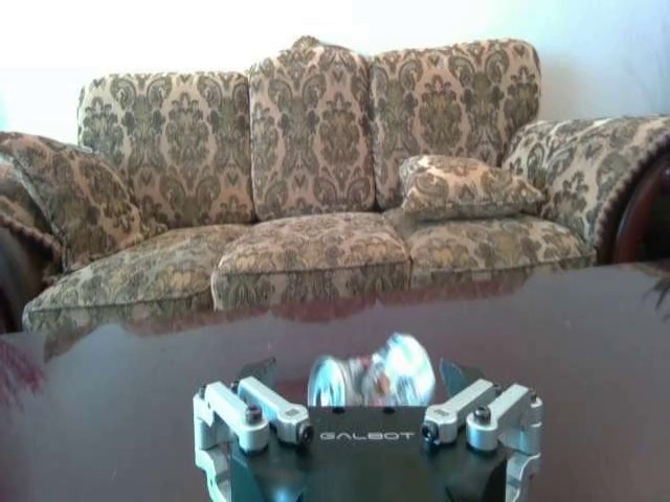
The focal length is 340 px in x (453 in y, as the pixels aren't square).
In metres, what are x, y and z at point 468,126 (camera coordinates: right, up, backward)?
(0.561, 0.425, -1.460)

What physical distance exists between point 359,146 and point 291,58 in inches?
16.57

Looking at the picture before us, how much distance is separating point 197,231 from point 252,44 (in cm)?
82.2

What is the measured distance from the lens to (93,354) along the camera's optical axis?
515 millimetres

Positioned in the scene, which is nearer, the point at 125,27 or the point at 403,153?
the point at 403,153

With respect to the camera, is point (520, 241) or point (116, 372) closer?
point (116, 372)

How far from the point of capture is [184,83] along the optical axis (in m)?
1.472

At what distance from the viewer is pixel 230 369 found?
0.451 meters

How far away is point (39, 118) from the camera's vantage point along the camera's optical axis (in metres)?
1.741

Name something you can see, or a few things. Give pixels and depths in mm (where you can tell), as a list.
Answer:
- flowery beige sofa (304,200): 1463 mm
- crumpled shiny silver wrapper (374,380)
- shiny dark brown wood table (585,346): 424 mm

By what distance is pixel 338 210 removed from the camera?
1458 millimetres

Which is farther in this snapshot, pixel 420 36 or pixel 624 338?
pixel 420 36

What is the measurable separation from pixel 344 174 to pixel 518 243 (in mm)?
738

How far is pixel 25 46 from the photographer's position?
5.505 feet

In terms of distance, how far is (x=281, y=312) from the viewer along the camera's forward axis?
58.3 cm

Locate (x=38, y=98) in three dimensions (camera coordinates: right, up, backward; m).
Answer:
(-1.526, 0.608, -1.723)

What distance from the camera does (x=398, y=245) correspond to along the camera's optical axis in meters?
0.983

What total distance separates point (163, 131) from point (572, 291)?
1518 mm
